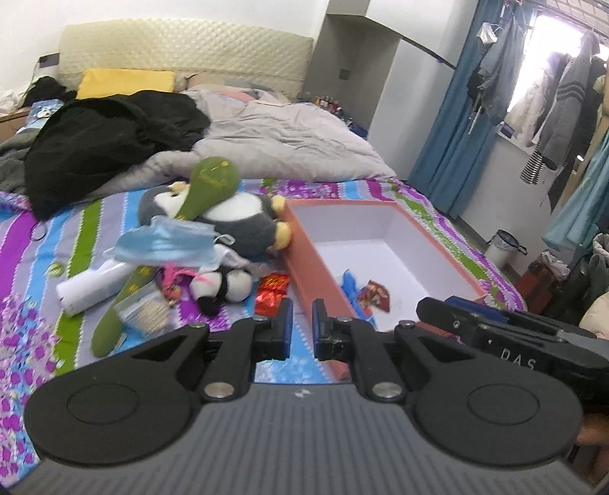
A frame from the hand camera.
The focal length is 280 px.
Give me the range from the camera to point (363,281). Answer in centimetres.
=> 61.5 centimetres
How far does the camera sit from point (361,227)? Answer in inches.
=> 28.1 inches
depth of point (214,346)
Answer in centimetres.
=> 8.9 centimetres
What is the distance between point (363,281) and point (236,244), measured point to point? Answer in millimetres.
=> 286 millimetres
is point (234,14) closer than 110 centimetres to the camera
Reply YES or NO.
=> NO
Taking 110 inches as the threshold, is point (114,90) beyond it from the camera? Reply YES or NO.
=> NO
